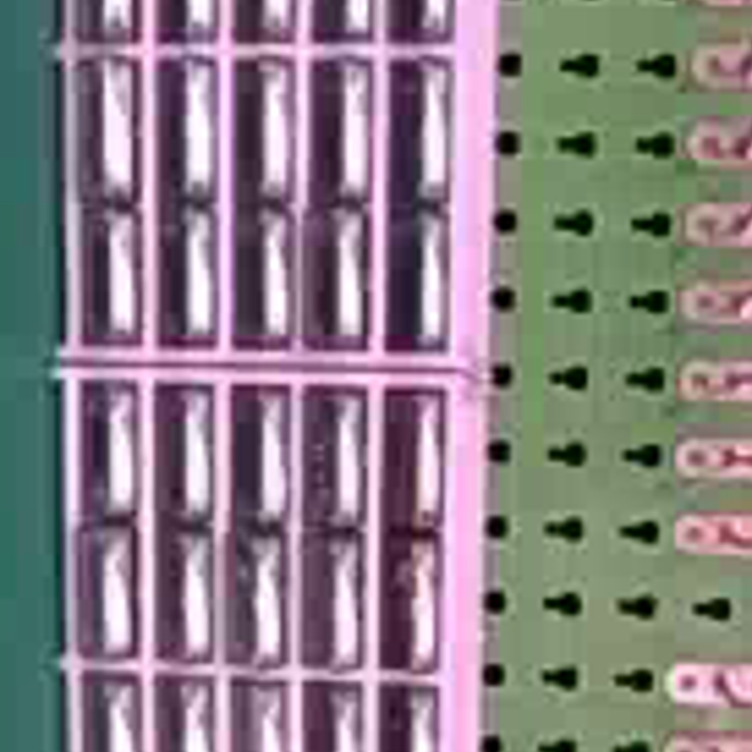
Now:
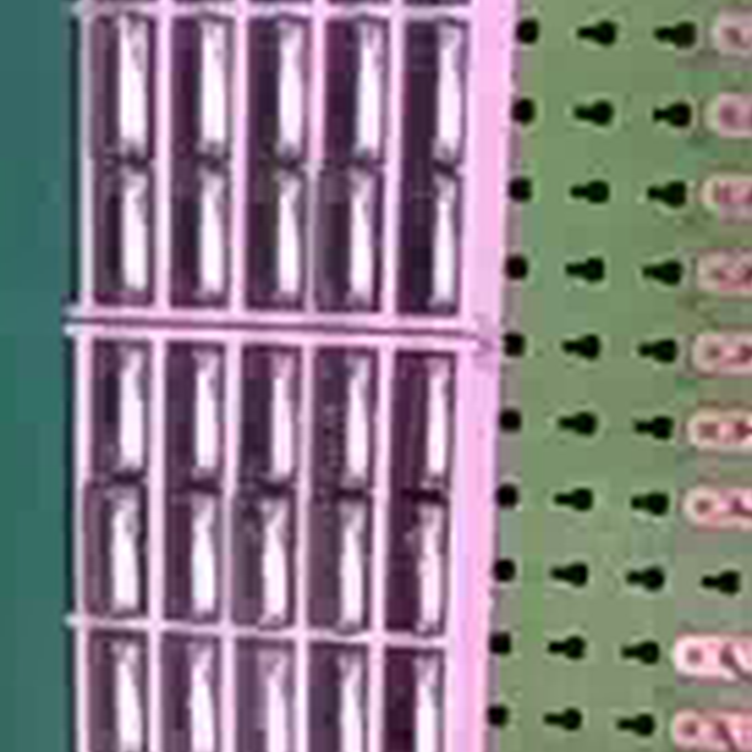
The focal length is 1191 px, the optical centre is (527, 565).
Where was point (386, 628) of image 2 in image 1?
[380, 666]
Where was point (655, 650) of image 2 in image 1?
[649, 678]
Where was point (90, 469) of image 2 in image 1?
[79, 512]
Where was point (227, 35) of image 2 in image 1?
[212, 77]
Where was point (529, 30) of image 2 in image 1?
[511, 63]
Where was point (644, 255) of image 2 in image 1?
[630, 285]
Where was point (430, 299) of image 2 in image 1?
[419, 336]
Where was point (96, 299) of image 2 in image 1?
[82, 342]
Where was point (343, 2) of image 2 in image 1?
[327, 43]
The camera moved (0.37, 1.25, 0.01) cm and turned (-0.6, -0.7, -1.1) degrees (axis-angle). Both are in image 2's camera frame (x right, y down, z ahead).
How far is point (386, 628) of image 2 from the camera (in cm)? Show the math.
In image 1: (380, 666)
Lens distortion: small
With the camera's turn undone = (380, 666) rotated by (0.6, 0.7, 1.1) degrees = (393, 651)
Parallax in y = 651 - 628 = 23 px
Pixels from centre = 651 - 565 = 86 px
Depth = (focal length * move down - pixels from centre * move ahead) / parallax = (1191 * 1.25 - 86 * 0.01) / 23 = (1488.75 - 0.86) / 23 = 1487.89 / 23 = 64.7 cm
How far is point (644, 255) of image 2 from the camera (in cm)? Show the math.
In image 1: (630, 285)
Lens distortion: small
With the camera's turn undone = (630, 285) rotated by (0.6, 0.7, 1.1) degrees = (650, 274)
Parallax in y = 274 - 255 = 19 px
Pixels from centre = 274 - 565 = -291 px
Depth = (focal length * move down - pixels from centre * move ahead) / parallax = (1191 * 1.25 - (-291) * 0.01) / 19 = (1488.75 - (-2.91)) / 19 = 1491.66 / 19 = 78.5 cm
